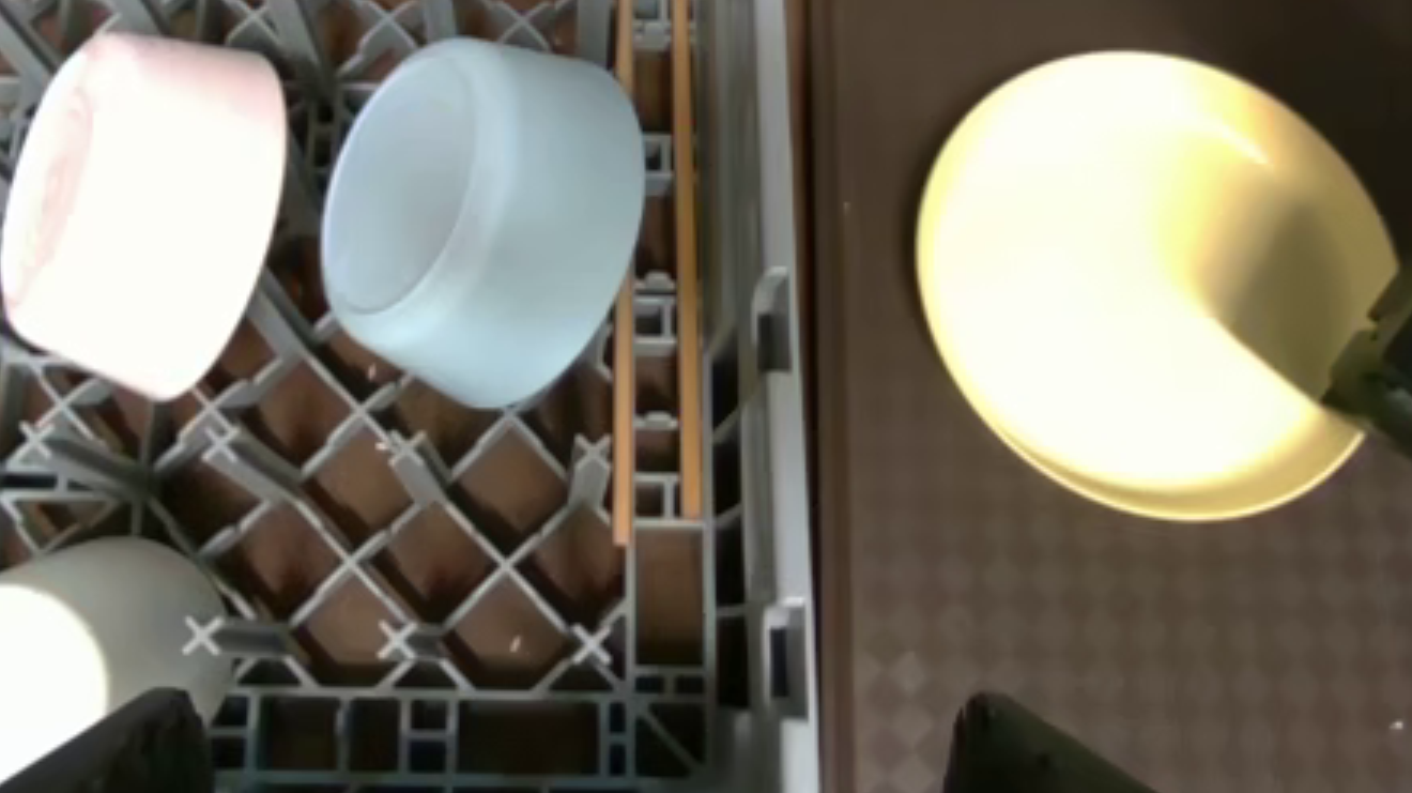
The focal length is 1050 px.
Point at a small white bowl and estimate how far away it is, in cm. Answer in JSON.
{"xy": [146, 194], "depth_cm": 28.8}
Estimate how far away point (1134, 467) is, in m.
0.389
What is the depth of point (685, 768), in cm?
34.8
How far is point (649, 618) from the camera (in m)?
0.364
